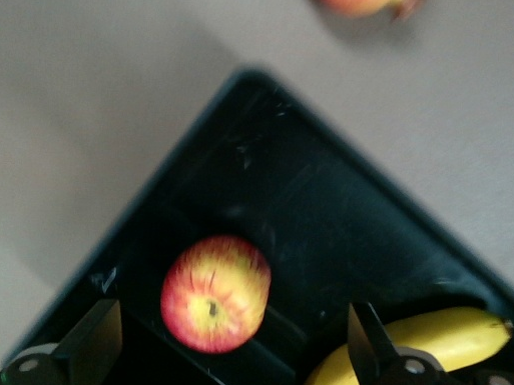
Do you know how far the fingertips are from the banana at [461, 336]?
188mm
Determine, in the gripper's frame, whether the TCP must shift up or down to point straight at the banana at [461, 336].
down
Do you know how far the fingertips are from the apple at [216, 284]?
75mm
